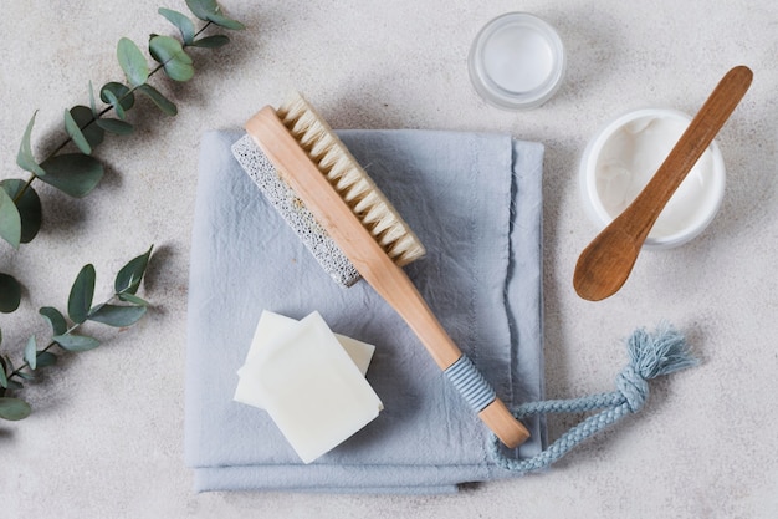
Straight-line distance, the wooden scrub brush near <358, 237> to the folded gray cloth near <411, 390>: 10.5 centimetres.
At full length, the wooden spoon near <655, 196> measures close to 16.1 centimetres.
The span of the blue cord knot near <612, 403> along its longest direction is 13.0 centimetres.
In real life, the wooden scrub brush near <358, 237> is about 23.7 centimetres long.
